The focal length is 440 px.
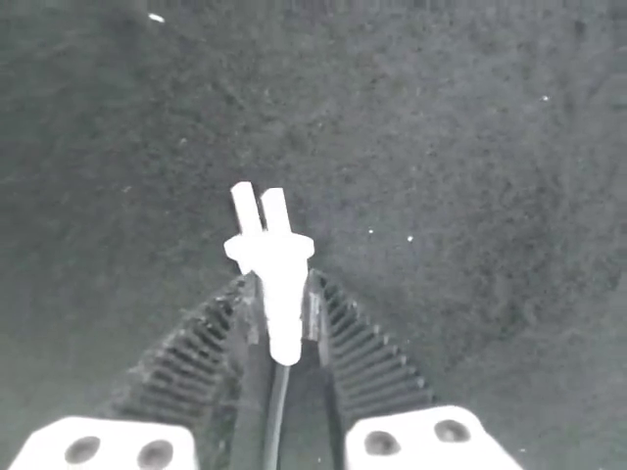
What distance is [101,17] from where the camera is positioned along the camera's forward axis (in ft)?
0.35

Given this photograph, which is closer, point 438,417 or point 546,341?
point 438,417

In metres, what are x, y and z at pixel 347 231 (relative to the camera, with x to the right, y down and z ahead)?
(0.011, 0.001, 0.128)

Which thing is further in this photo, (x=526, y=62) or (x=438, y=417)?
(x=526, y=62)

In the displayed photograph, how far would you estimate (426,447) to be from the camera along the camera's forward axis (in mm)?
73

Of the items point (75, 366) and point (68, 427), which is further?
point (75, 366)

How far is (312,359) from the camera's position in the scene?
0.436 ft

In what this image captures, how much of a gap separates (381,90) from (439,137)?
21mm

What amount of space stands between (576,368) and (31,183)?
0.17 metres

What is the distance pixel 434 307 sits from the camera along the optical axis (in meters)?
0.14

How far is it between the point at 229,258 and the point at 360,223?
1.52 inches

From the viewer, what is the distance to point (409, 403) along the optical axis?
0.08 meters

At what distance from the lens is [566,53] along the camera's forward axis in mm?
119

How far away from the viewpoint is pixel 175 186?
0.394ft

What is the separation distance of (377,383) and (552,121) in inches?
3.49

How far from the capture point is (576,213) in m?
0.13

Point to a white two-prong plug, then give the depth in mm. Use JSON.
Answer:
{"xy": [269, 250], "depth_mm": 118}

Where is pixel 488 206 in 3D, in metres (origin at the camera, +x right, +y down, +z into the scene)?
(0.052, -0.007, 0.129)
